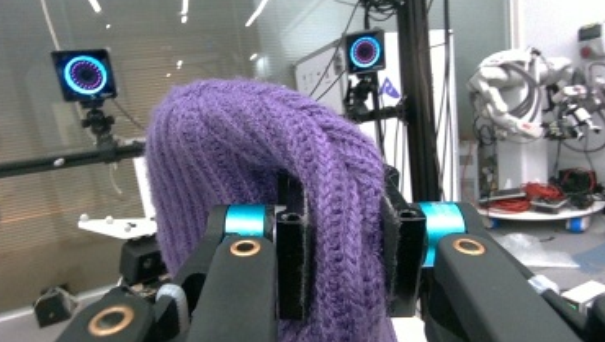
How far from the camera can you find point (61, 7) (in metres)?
1.984

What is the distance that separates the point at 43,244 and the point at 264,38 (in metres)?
1.912

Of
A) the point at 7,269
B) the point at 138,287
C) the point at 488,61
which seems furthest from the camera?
the point at 488,61

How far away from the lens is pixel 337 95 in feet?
6.688

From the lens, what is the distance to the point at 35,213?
2.101m

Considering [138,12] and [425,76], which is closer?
[425,76]

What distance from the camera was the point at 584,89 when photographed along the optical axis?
8.295 feet

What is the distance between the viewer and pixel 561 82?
8.978ft

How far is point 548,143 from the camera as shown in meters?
2.824

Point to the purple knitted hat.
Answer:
(262, 161)

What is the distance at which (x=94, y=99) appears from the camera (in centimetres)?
89.8

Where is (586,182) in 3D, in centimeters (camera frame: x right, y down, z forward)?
(210.5, 8.6, 264.0)

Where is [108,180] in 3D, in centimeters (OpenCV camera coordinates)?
(-123.2, 6.3, 223.5)

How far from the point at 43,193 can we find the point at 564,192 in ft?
11.437

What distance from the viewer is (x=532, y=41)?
3127 mm

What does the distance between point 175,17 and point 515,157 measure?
8.380 feet

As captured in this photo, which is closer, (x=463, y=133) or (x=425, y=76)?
(x=425, y=76)

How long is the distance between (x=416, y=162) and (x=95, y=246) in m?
2.029
